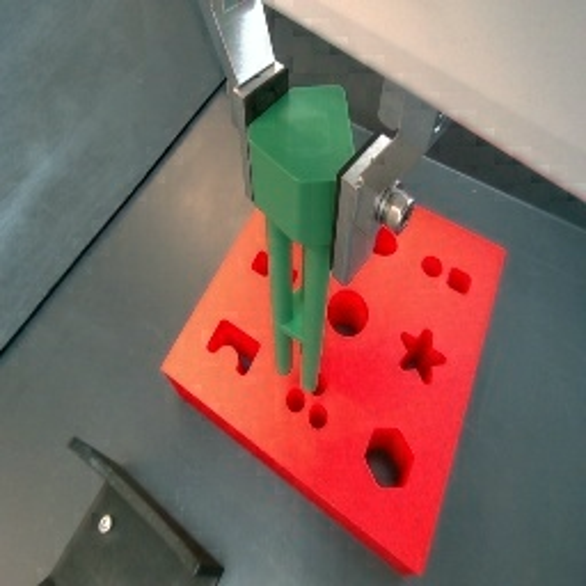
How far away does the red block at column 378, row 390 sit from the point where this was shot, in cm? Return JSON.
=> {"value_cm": 28.6}
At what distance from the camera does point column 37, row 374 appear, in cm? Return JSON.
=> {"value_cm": 36.1}
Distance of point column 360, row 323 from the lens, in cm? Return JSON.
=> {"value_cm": 34.3}
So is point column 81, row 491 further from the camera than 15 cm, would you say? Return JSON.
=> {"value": true}
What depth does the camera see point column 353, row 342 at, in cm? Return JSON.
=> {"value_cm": 30.3}
